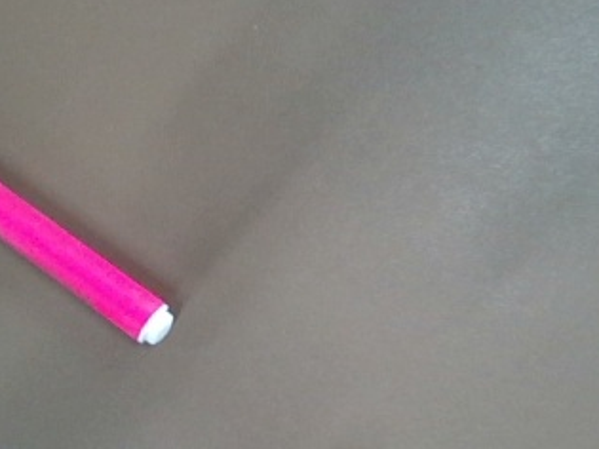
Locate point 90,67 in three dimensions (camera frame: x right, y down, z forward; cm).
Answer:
(-7.1, -5.2, 24.9)

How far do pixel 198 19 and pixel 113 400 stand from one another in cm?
13.2

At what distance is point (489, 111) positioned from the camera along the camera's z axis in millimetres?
246

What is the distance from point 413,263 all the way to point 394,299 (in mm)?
13

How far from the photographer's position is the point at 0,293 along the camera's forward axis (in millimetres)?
249

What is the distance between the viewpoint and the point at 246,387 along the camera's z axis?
246 millimetres

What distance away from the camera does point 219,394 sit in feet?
0.809

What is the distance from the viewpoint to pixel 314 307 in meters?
0.246

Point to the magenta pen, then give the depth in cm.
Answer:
(14, 223), 23.9 cm

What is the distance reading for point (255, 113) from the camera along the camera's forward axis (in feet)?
0.812

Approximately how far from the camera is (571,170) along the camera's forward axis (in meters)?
0.245

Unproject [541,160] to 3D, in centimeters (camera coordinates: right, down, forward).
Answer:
(7.7, -2.0, 24.5)

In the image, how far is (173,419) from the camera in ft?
0.810

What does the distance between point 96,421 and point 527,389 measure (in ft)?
0.482

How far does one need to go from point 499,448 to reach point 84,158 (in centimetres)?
17.0
